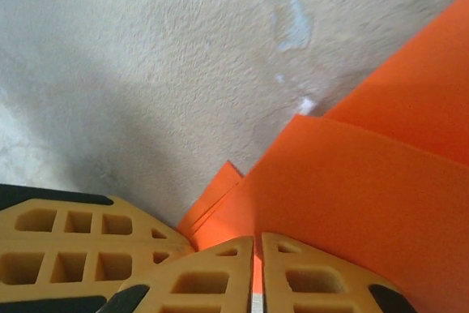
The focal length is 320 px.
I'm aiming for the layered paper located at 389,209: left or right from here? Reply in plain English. Should be right.
